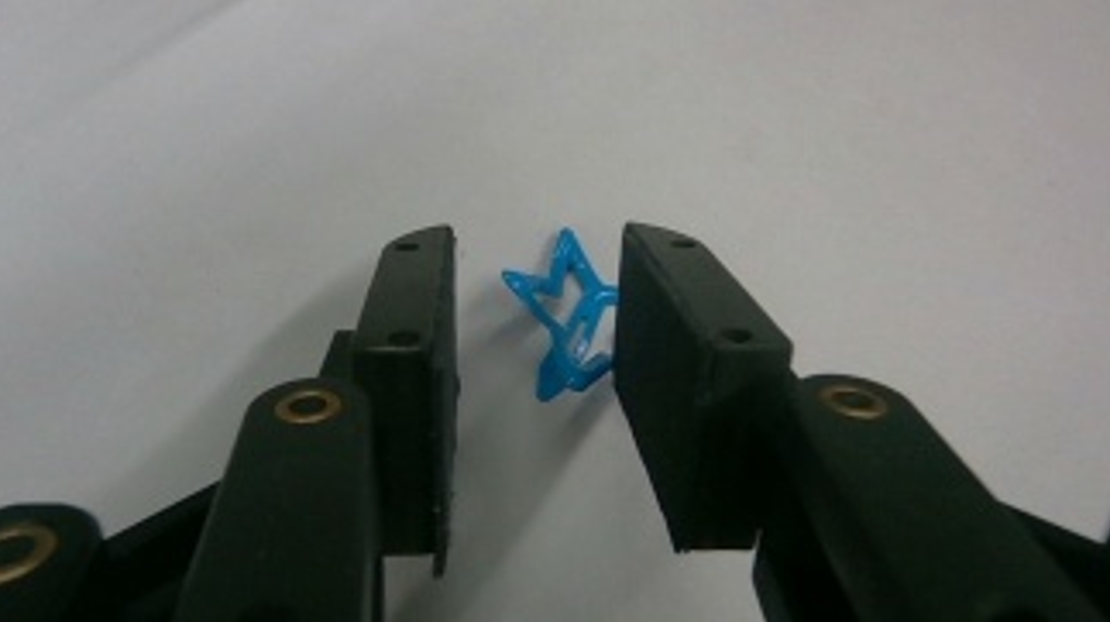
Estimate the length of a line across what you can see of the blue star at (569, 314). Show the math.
True span: about 2.3 cm
Opposite edges: (550, 250), (590, 385)
Apparent span = sqrt((590 - 550)^2 + (385 - 250)^2) = 141 px
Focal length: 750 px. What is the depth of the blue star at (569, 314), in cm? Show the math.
Distance from the camera = focal length * true span / apparent span = 750 * 2.3 / 141 = 12.2 cm
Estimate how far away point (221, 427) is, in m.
0.105
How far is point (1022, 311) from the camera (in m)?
0.136
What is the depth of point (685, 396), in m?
0.080
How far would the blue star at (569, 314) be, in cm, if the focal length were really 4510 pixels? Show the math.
Distance from the camera = focal length * true span / apparent span = 4510 * 2.3 / 141 = 73.6 cm
